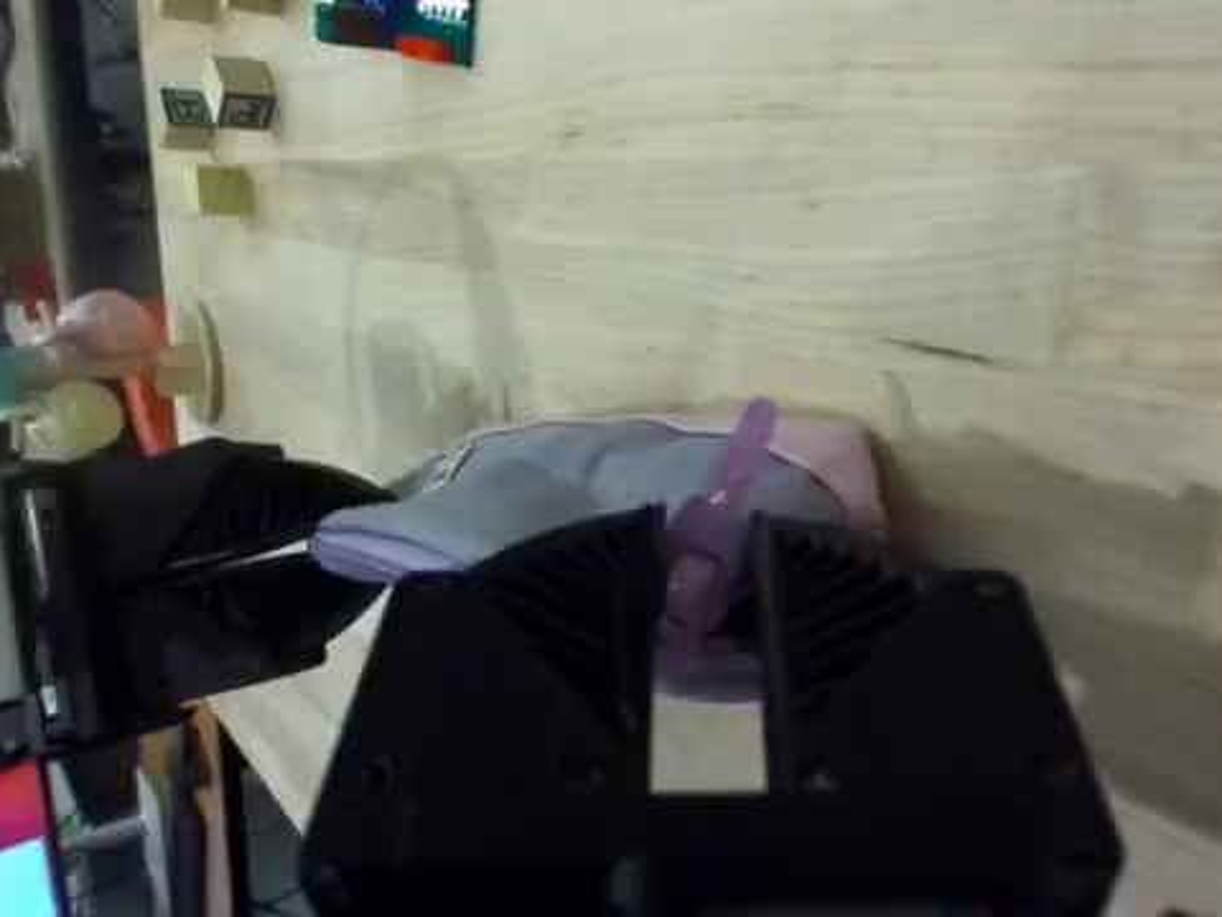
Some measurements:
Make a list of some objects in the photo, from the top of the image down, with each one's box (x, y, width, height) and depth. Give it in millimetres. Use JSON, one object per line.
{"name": "small wooden cube", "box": [204, 56, 73, 74], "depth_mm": 542}
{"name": "small wooden cube", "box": [160, 87, 54, 63], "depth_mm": 637}
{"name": "small wooden cube", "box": [193, 166, 64, 51], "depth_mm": 603}
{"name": "pink ball", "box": [53, 290, 107, 67], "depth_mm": 717}
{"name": "wooden peg toy", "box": [153, 303, 71, 122], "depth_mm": 729}

